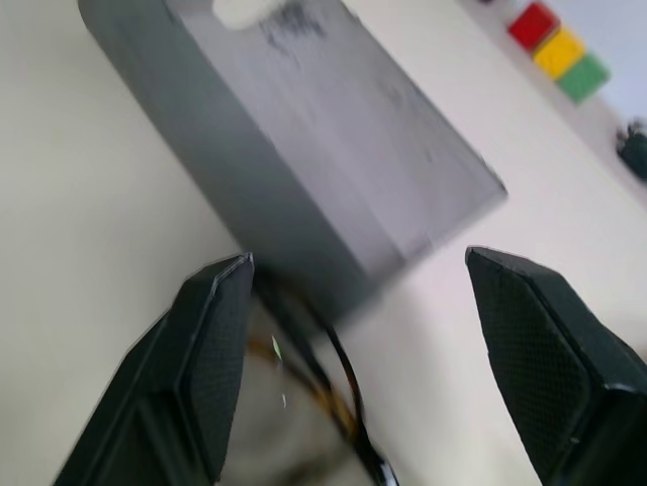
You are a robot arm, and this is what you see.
In camera coordinates, pixel (134,107) has a depth of 147 mm.
In camera coordinates, pixel (393,424) has a depth of 127 mm.
In camera coordinates, pixel (301,304) has a depth of 131 mm.
In camera coordinates, pixel (536,462) has a depth of 70 mm.
In camera coordinates, pixel (556,374) has a depth of 64 mm.
In camera coordinates, pixel (629,115) has a depth of 519 mm.
From the lens, pixel (311,70) is about 188 mm away.
